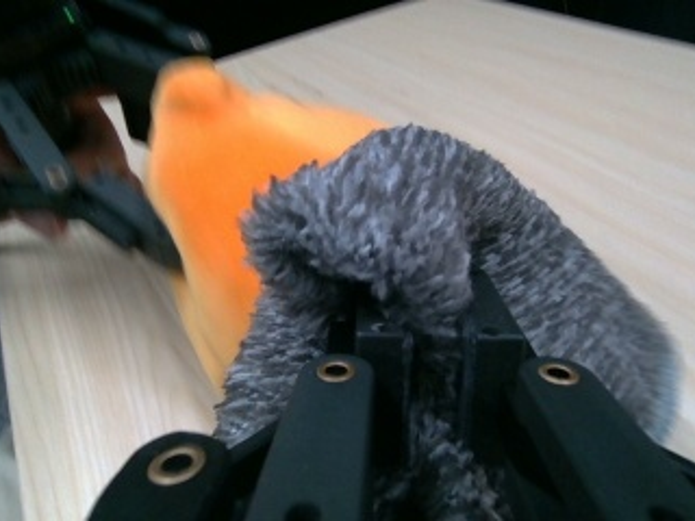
Along the camera's viewing axis, the orange toy at (x=213, y=163) is 0.143 m out.
In this image, point (x=680, y=31) is behind point (x=118, y=163) by roughly 1.095 m.
Measured in 3D, the distance from the orange toy at (x=213, y=163) to point (x=452, y=370) is 0.098 m.
The camera is separated from point (x=53, y=87) by 0.180 m.
Along the optical axis, point (x=487, y=64) is offset behind point (x=229, y=172) by 0.320 m.
The 3D distance between point (x=229, y=172) and point (x=487, y=64) comes to 0.401 m.
Point (x=118, y=163) lies at a distance from point (x=680, y=31) of about 1.665 m.
The range from the camera to point (x=452, y=370) is 0.080 m.
